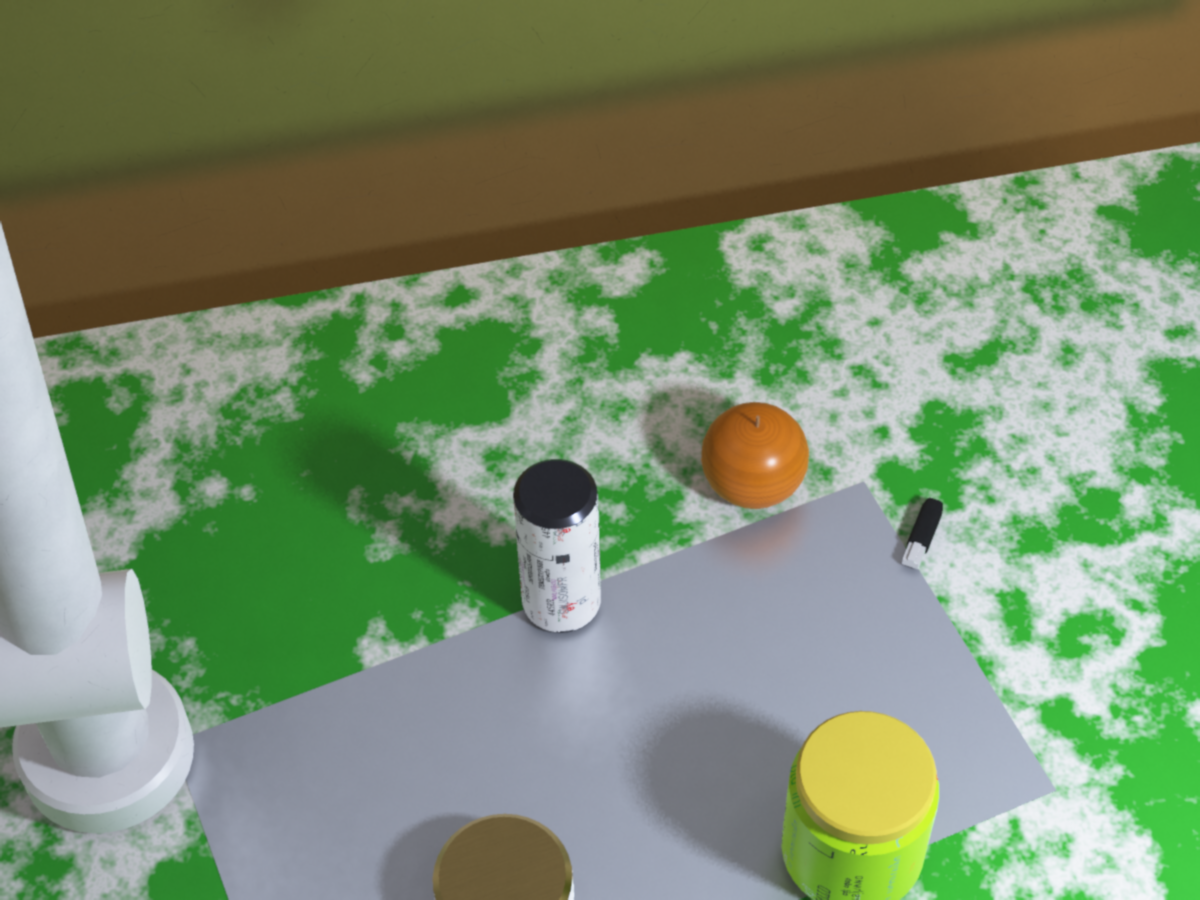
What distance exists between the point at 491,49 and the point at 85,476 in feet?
1.397

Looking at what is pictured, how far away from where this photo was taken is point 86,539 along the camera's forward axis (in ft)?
3.963

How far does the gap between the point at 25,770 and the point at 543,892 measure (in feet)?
1.104

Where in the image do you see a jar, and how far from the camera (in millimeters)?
(859,808), 1230 millimeters

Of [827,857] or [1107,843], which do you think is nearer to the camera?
[827,857]

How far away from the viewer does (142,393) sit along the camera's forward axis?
155.1 cm

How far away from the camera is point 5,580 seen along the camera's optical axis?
1.184 meters

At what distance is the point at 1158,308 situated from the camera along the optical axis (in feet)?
5.193

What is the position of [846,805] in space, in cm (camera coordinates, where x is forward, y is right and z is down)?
(123.1, 14.2, 20.5)

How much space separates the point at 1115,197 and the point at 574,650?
22.74 inches

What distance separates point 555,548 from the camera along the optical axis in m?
1.338

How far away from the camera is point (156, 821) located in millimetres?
1351

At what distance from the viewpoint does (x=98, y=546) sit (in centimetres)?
147.4

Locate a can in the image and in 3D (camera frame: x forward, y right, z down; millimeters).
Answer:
(558,544), at (1335, -26, 59)

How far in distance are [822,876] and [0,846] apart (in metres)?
0.516

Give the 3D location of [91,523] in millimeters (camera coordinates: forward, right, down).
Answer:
(1485, -355, 51)

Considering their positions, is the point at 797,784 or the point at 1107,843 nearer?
the point at 797,784

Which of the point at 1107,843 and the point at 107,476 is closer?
the point at 1107,843

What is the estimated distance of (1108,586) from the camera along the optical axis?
56.78 inches
